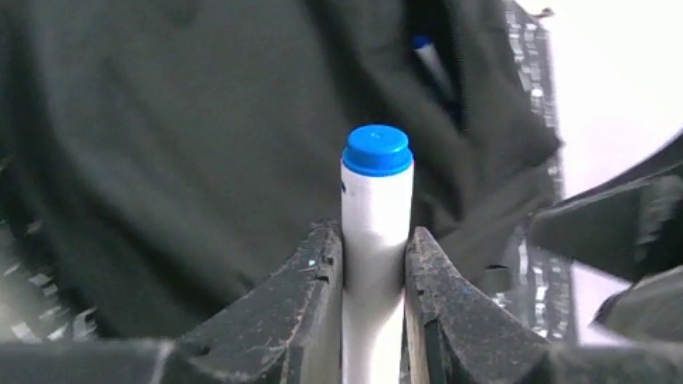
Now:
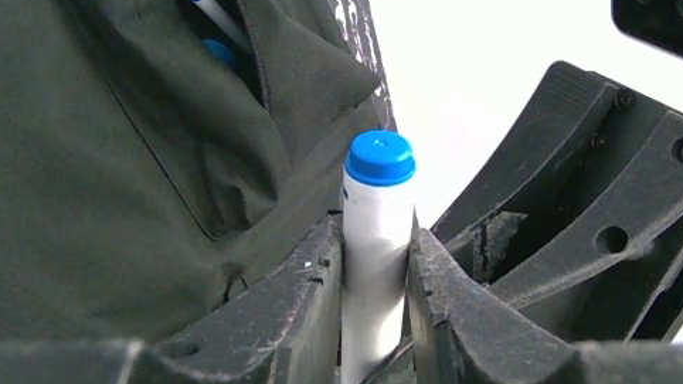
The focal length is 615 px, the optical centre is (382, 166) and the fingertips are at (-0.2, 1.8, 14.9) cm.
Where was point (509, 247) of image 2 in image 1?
out of view
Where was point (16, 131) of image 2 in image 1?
[278, 128]
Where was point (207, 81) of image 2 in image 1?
[421, 110]
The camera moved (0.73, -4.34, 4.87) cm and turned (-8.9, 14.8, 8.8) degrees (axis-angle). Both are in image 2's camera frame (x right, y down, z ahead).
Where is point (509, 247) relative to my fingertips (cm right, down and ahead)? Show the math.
In image 1: out of view, so can't triangulate
Depth ≈ 18.9 cm
Right of the camera = (x − centre x) × depth ÷ focal length = (509 − 382) × 18.9 ÷ 615 = 3.9 cm
Down from the camera = (y − centre y) × depth ÷ focal length = (247 − 166) × 18.9 ÷ 615 = 2.5 cm
Offset = (right, down, depth) − fingertips = (3.9, 2.5, 18.9) − (-0.2, 1.8, 14.9) = (4.1, 0.7, 4.0) cm
Between the fingers? no
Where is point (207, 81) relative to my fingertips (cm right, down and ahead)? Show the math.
In image 1: (421, 110)
Lens distortion: small
Corrected for the turn = (421, 110) rotated by (8.9, -14.8, -8.8) degrees = (242, 16)
Parallax in y = 16 − 81 = -65 px
Pixels from centre = 16 − 166 = -150 px
Depth = (focal length × move down − pixels from centre × move ahead) ÷ parallax = (615 × (-4.34) − (-150) × 4.87) ÷ (-65) = (-2669.1 − (-730.5)) ÷ (-65) = -1938.6 ÷ (-65) = 29.8 cm
Right of the camera = (x − centre x) × depth ÷ focal length = (207 − 382) × 29.8 ÷ 615 = -8.5 cm
Down from the camera = (y − centre y) × depth ÷ focal length = (81 − 166) × 29.8 ÷ 615 = -4.1 cm
Offset = (right, down, depth) − fingertips = (-8.5, -4.1, 29.8) − (-0.2, 1.8, 14.9) = (-8.3, -5.9, 14.9) cm
Between the fingers? no
